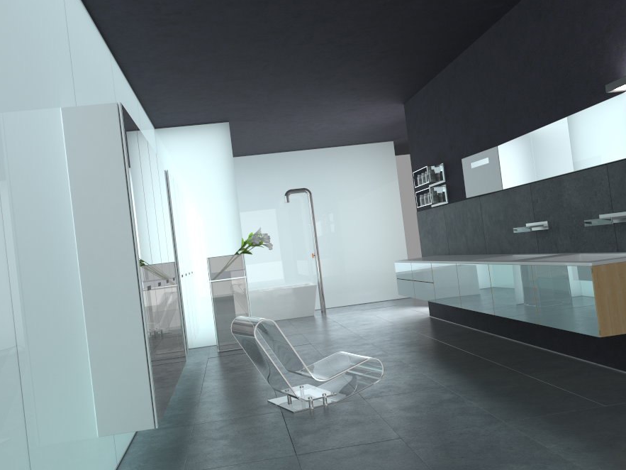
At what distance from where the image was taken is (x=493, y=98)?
25.1ft

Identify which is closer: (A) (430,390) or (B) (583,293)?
(B) (583,293)

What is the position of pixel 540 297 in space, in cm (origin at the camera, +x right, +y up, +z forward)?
(198, -55, 551)

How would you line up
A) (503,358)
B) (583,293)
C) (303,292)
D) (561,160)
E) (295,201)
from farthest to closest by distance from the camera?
(295,201) → (303,292) → (503,358) → (561,160) → (583,293)

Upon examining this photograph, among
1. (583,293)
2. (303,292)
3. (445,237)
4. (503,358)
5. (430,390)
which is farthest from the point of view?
(303,292)

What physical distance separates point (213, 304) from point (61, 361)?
6378 mm

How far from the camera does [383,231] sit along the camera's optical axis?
15.0m

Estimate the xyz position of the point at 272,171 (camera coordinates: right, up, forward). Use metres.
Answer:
(-0.95, 1.49, 14.74)

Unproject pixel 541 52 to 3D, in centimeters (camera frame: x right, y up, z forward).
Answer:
(233, 186, 646)

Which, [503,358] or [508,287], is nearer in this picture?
[508,287]

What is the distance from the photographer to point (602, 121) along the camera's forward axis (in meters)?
5.52

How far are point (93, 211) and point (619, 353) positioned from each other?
467 cm

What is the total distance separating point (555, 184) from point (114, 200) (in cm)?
442

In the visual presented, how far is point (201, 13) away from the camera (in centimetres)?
601

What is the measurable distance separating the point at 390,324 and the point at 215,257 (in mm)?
3176

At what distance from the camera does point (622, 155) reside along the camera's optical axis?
17.4ft

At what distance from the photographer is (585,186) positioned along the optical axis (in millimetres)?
5912

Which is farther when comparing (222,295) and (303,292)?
(303,292)

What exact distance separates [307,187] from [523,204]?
810 centimetres

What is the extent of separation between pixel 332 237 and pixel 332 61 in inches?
282

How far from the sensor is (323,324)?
11.9 metres

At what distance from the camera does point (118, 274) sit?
421 cm

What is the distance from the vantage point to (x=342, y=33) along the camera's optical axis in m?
7.08
